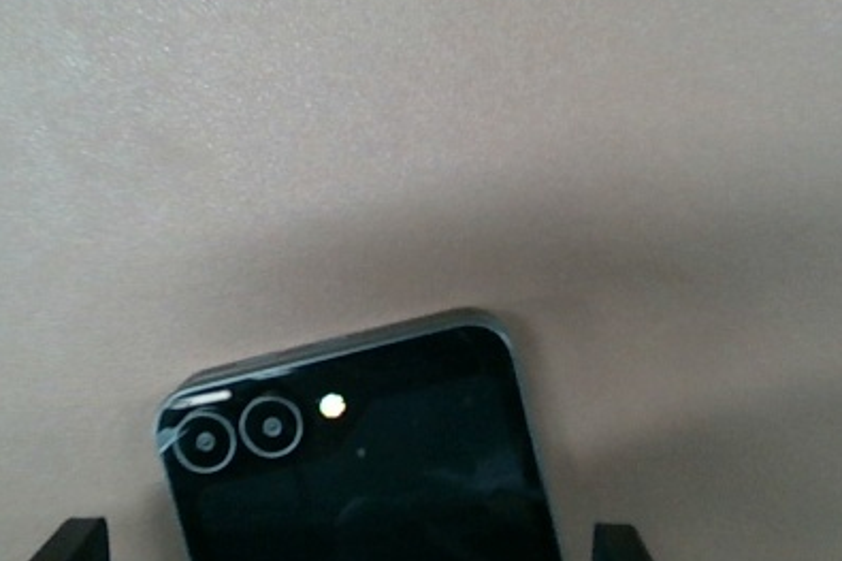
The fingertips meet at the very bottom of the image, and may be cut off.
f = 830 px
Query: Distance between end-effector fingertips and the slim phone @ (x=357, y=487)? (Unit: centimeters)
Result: 1
